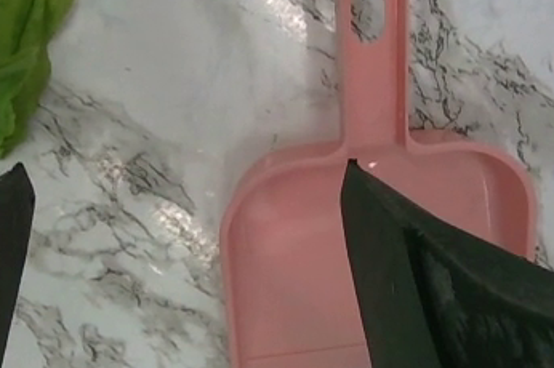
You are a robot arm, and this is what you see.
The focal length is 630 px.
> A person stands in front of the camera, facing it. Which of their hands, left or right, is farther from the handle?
right
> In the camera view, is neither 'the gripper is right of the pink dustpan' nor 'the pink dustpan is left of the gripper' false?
no
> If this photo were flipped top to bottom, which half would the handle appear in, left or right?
right
